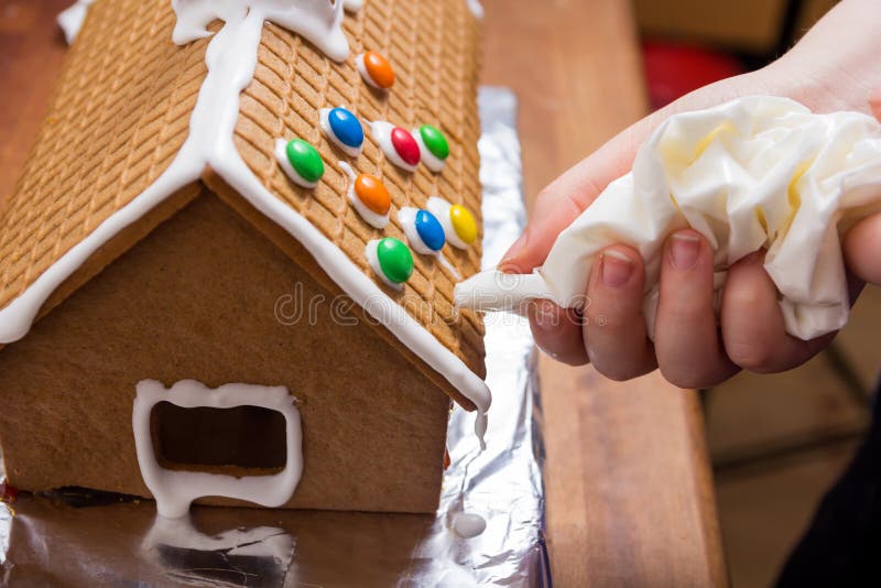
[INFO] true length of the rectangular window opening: 4.0 cm
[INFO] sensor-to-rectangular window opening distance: 45.1 cm
